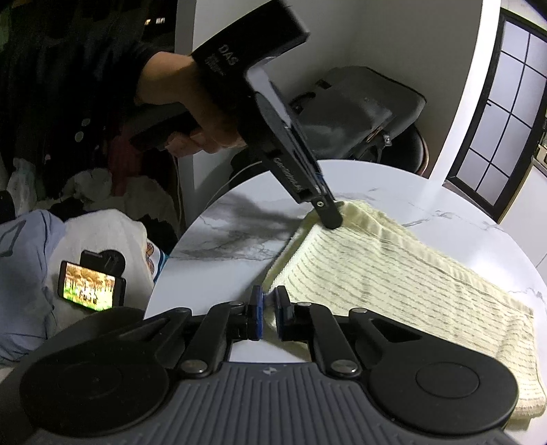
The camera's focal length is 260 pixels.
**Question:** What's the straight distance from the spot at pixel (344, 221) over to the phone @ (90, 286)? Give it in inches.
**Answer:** 17.1

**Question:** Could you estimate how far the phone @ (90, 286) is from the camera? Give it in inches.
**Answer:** 14.3

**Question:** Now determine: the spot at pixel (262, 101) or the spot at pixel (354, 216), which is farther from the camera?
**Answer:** spot at pixel (354, 216)

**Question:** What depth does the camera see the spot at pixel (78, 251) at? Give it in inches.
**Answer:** 18.1

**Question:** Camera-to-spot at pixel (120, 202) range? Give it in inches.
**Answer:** 50.0

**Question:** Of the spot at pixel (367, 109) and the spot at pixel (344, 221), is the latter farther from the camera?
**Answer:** no

